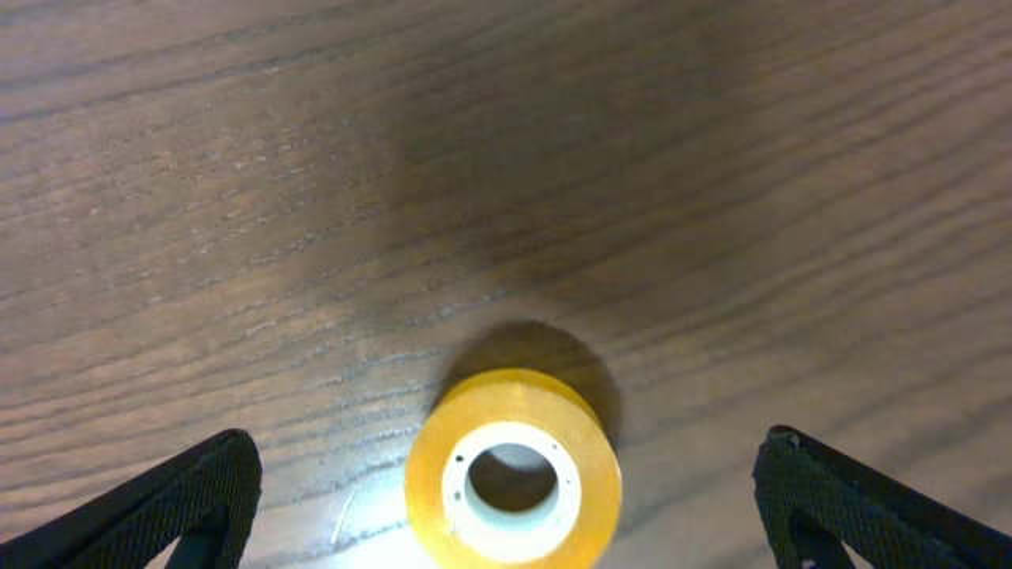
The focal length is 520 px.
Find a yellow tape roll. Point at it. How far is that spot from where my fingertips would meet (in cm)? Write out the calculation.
Where the fingertips would meet: pixel (500, 470), depth ≈ 9.5 cm
Yellow tape roll: pixel (511, 408), depth ≈ 12.8 cm
Ahead = object depth - fingertip depth = 12.8 - 9.5 = 3.3 cm
Right of the fingertips ≈ 0.3 cm
Down from the fingertips ≈ -0.3 cm
Distance = sqrt(ahead^2 + right^2 + down^2) = sqrt(3.3^2 + 0.3^2 + (-0.3)^2) = 3.3 cm
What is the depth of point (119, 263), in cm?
15.1
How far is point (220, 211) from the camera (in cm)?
14.9
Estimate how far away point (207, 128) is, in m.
0.148
